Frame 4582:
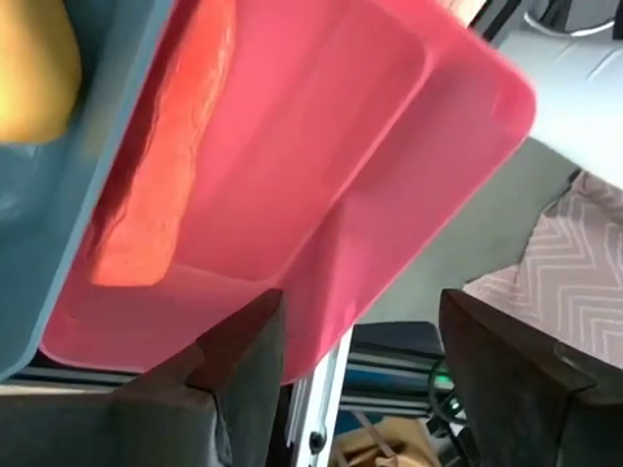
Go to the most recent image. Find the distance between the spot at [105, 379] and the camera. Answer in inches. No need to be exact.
11 in.
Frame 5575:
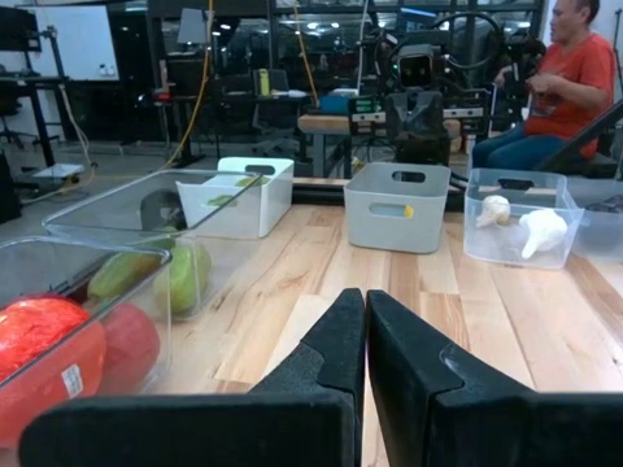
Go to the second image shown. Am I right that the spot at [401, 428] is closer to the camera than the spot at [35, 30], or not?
Yes.
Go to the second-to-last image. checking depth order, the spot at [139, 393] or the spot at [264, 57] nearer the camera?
The spot at [139, 393].
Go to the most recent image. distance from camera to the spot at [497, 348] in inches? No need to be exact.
15 in.
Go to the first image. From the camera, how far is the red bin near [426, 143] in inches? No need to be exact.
8 in.
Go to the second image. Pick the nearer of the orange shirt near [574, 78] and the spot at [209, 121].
The orange shirt near [574, 78].
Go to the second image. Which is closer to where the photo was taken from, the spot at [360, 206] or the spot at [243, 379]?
The spot at [243, 379].
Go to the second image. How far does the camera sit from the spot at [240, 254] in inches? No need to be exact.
23 in.
